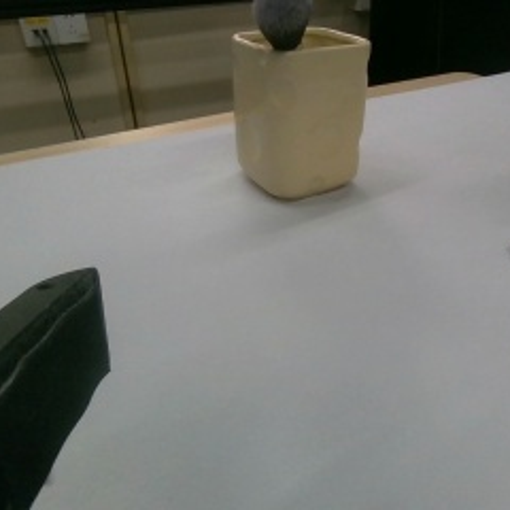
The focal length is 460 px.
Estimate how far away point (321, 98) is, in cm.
31.3
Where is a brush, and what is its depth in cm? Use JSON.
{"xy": [279, 30], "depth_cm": 27.0}
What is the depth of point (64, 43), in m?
1.29
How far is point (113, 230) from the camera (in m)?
0.32
